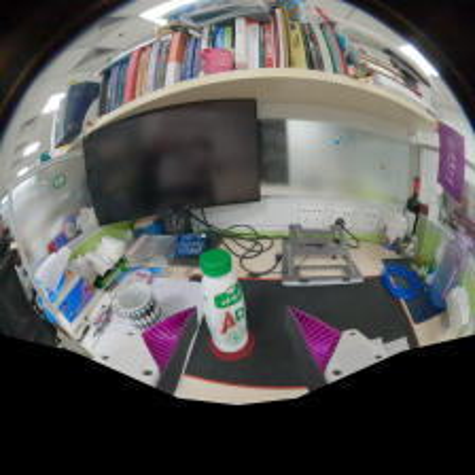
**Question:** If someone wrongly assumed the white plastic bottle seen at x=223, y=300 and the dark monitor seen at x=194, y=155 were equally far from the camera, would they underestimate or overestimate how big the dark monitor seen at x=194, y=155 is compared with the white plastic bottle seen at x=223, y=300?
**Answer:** Underestimate

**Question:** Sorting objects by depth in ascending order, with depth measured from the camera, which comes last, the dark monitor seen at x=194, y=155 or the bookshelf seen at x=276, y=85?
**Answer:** The dark monitor

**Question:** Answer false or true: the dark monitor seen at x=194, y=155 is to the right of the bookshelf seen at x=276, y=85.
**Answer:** False

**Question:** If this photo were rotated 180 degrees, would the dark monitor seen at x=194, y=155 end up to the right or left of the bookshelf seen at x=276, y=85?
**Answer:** Right

